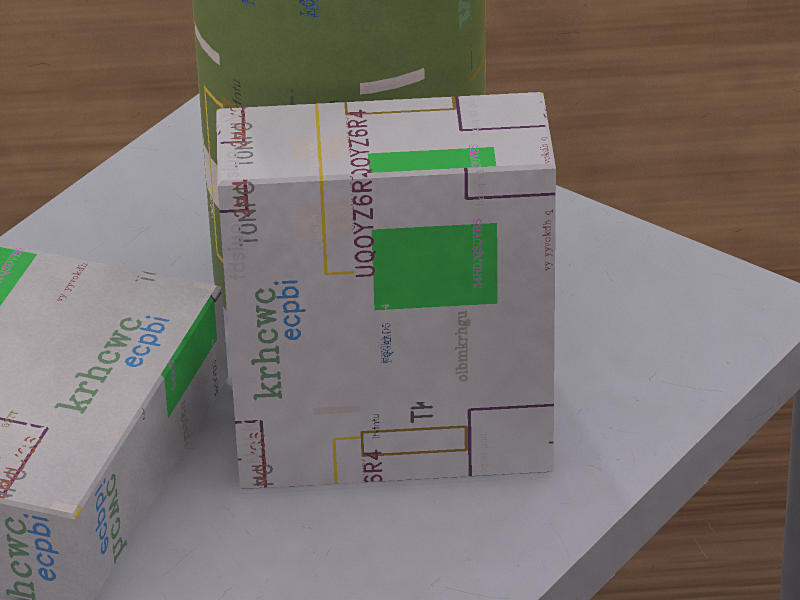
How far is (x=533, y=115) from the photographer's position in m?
0.655

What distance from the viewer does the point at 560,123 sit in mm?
1284

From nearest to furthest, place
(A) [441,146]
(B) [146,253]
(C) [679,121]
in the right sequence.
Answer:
(A) [441,146], (B) [146,253], (C) [679,121]

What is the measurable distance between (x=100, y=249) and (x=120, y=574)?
11.9 cm

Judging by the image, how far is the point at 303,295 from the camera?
2.155 feet

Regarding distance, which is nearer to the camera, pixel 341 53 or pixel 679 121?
pixel 341 53

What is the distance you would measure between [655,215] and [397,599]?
67.2cm

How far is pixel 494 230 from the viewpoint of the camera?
649 mm

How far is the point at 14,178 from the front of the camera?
128.1 cm

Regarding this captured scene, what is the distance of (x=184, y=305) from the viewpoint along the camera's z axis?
2.289 ft

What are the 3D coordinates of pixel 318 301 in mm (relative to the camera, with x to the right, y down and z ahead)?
(-17, 0, 658)

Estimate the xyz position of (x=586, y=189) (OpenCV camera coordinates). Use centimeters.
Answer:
(7.9, -4.7, 130.5)

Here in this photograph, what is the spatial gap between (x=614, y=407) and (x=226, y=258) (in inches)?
4.32

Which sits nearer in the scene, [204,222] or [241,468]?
[241,468]

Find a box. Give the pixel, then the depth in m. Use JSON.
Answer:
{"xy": [389, 288], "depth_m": 0.657}

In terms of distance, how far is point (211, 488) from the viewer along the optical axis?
2.266 feet

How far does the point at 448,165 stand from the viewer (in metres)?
0.641

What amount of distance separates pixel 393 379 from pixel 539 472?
43 mm
